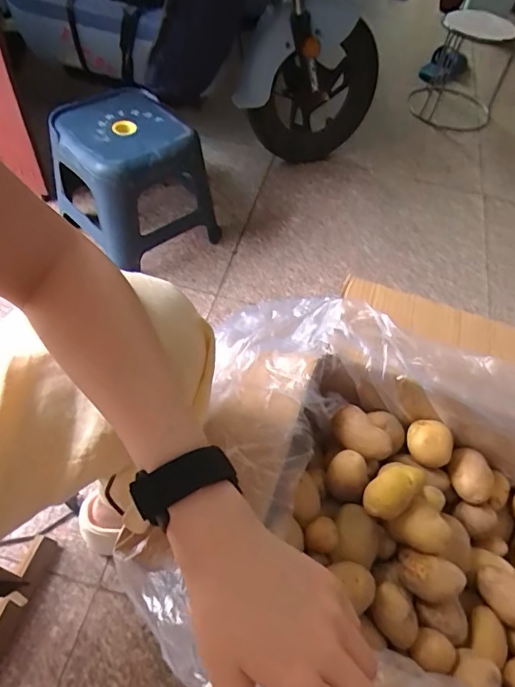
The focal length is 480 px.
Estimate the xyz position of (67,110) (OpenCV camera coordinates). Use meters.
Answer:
(-0.377, -0.463, 0.951)

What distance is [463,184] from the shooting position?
4.510ft

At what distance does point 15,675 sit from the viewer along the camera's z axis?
0.637m

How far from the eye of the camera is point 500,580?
52.1 centimetres

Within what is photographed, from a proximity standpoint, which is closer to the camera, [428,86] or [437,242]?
[437,242]

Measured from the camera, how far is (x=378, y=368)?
583 millimetres

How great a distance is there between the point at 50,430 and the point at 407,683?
0.362m

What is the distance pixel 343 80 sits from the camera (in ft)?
3.855

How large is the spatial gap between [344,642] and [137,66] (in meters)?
1.183

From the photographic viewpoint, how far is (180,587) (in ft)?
1.362

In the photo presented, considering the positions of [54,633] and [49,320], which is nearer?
[49,320]

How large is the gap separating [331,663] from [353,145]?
1266 mm

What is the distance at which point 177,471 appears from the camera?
28.4 cm

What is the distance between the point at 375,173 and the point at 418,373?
875 mm

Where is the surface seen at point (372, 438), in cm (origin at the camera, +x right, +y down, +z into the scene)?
(13.5, 11.1, 56.1)

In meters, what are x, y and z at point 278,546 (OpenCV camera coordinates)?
(0.012, 0.119, 0.282)

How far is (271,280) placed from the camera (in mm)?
1070

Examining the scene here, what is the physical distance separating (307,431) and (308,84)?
959mm

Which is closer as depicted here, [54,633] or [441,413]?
[441,413]

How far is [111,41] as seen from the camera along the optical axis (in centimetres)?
108.7

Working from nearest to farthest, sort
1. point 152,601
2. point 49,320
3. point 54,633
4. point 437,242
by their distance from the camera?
point 49,320, point 152,601, point 54,633, point 437,242

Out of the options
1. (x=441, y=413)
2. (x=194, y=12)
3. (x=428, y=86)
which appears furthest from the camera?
(x=428, y=86)

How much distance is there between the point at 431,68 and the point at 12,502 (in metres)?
1.871
